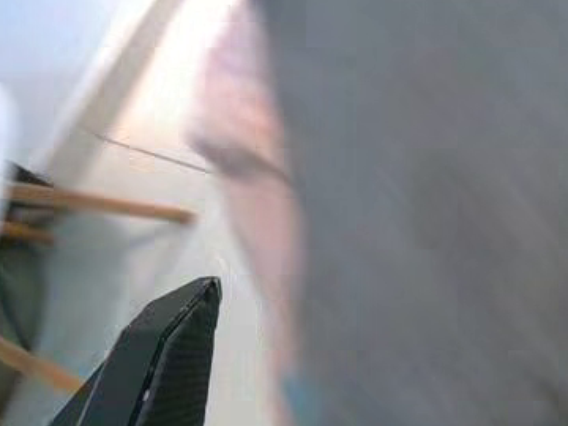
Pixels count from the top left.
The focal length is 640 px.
Query: between the point at (155,357) and the point at (298,327) which is further from camera
Result: I think the point at (298,327).
Query: Can you tell how far the blurred grey pillow at (516,82) is from the camera?
Result: Close to 18.1 cm.
Query: What is the true 3D distance from the blurred grey pillow at (516,82) to the point at (434,229)?
Result: Estimated: 5.0 cm.
Query: What's the camera depth reading for the point at (461,54)?
Result: 19.6 cm.
Query: What distance separates the point at (289,26) from the point at (369,310)?
Result: Roughly 13.3 cm.
Query: Report the depth value at the point at (475,44).
Result: I'd estimate 19.4 cm.
Query: depth from camera for the point at (434,229)
Result: I'd say 18.3 cm.
